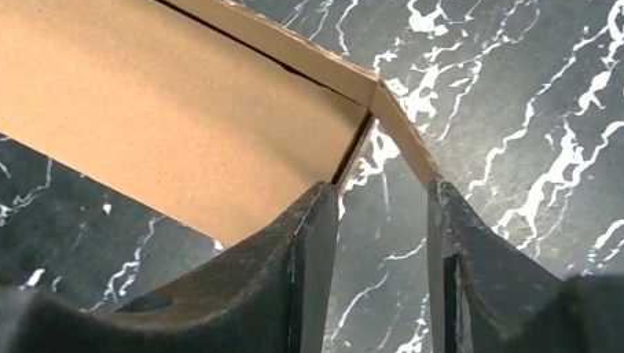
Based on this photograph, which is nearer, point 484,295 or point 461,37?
point 484,295

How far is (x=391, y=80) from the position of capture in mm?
373

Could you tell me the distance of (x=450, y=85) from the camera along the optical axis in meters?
0.370

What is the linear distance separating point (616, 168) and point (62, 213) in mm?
348

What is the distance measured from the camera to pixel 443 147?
1.217 ft

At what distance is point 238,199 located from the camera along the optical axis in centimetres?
20.1

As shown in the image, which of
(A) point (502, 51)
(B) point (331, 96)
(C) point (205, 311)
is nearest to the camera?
(C) point (205, 311)

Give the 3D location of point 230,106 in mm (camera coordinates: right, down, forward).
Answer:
(-26, -23, 199)

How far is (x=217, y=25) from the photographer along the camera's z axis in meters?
0.194

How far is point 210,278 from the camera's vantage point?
0.294 ft

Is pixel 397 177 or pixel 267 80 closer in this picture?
pixel 267 80

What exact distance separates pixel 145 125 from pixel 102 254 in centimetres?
21.3

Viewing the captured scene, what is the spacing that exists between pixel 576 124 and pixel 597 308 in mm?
368

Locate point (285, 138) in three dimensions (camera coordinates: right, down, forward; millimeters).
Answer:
(-8, -13, 199)

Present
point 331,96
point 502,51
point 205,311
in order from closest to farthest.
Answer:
point 205,311 → point 331,96 → point 502,51

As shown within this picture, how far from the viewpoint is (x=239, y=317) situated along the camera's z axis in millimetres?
72

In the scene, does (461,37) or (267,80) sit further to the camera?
(461,37)

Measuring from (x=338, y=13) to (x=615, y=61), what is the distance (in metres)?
0.183

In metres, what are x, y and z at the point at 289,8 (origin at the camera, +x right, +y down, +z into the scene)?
(-0.014, -0.107, 0.377)

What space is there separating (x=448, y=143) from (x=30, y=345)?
351 mm

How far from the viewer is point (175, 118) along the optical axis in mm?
201

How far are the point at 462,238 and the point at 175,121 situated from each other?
4.93 inches

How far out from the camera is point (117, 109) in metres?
0.202
